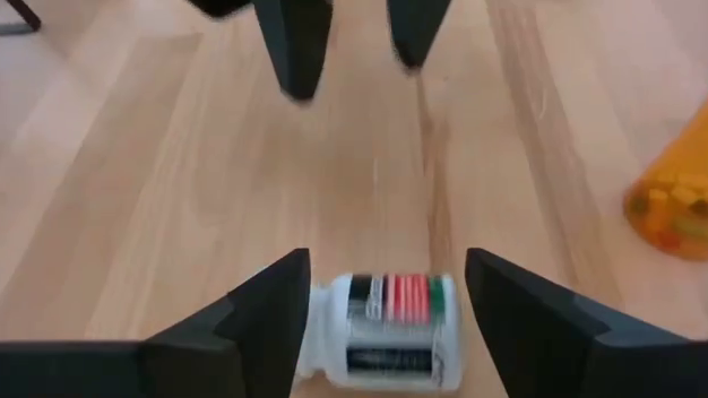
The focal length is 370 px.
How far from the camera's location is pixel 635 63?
189mm

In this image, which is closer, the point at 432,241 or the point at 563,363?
the point at 563,363

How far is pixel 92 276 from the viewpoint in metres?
0.16

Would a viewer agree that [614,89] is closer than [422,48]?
No

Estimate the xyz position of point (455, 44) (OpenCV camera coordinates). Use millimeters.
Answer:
(59, -90, 213)

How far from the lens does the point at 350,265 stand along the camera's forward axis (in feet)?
0.49

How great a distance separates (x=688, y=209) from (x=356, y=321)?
12.3cm

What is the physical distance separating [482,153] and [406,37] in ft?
0.31

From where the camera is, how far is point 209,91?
21.6 cm

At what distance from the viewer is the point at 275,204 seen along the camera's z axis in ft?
0.56

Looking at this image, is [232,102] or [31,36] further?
[31,36]

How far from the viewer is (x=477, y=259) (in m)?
0.10

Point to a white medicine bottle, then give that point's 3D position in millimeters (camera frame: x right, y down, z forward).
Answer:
[390, 327], at (11, 37, 106)

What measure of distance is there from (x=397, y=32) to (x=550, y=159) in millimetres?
110

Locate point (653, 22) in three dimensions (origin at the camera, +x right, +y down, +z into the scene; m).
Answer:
(0.169, -0.100, 0.205)

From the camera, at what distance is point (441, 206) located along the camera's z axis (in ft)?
0.52

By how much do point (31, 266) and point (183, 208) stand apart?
0.236ft

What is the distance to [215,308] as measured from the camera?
69mm
